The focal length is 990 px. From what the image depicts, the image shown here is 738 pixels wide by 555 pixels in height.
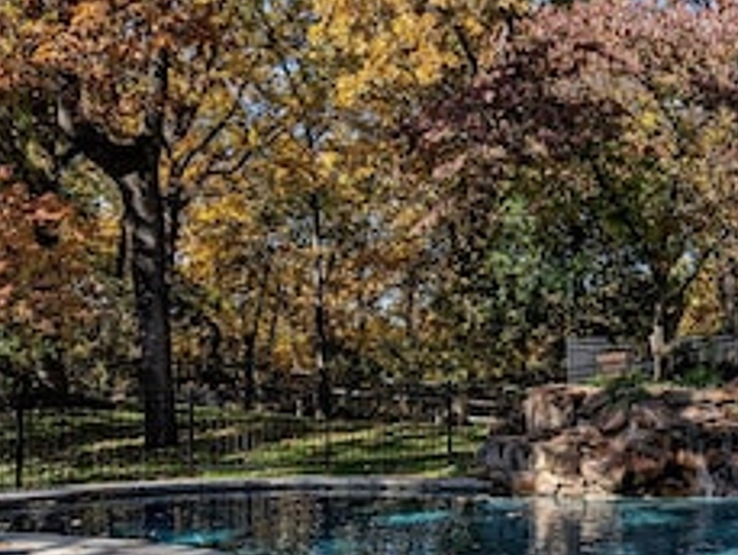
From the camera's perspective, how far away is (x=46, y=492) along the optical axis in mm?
13800

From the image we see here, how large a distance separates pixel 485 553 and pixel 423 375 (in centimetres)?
2001

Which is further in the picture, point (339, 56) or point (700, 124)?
point (339, 56)

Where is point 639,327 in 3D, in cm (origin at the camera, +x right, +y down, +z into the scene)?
(597, 105, 2143)

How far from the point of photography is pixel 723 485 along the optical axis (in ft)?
41.6

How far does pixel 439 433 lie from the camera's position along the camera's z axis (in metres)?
21.5

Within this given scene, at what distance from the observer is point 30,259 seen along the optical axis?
17283 mm

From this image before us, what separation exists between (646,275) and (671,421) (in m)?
8.32

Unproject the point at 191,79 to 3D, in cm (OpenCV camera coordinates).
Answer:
(-284, -337, 1937)

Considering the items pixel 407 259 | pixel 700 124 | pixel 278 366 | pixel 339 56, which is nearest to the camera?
pixel 700 124

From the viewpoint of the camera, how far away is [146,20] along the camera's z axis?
16.6 m

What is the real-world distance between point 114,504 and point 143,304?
6531 mm

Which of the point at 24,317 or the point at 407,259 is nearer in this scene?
the point at 24,317

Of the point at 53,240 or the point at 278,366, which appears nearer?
the point at 53,240

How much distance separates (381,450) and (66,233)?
255 inches

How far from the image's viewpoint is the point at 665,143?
17133 millimetres

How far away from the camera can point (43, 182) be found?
22.5m

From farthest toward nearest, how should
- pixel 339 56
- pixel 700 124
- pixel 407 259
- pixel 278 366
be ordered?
1. pixel 278 366
2. pixel 407 259
3. pixel 339 56
4. pixel 700 124

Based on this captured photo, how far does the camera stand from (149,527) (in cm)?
1203

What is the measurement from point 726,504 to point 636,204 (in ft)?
29.8

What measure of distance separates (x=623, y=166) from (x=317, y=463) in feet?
26.8

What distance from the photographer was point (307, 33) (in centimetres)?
2103

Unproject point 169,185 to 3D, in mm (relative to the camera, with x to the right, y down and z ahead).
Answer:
(-3784, -1752, 22352)
